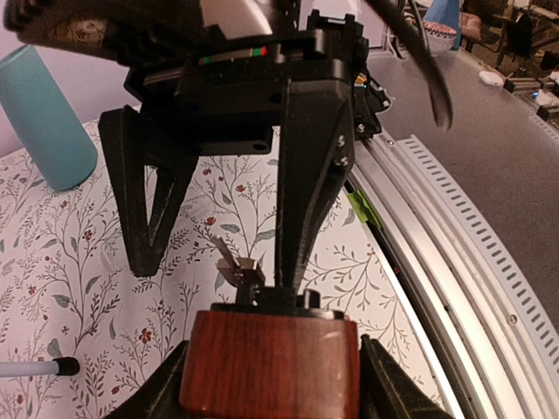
Now find how far the surface at (x=82, y=101) is from the surface at (x=131, y=182). (in mm) Answer in JSON.
Answer: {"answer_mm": 559}
Now find how far the surface at (x=498, y=326) is from the surface at (x=113, y=97). (in mm) Answer in JSON.
Answer: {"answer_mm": 724}
Now find how far the surface at (x=464, y=213) is from the surface at (x=155, y=241). (in mm) Answer in JSON.
Answer: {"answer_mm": 333}
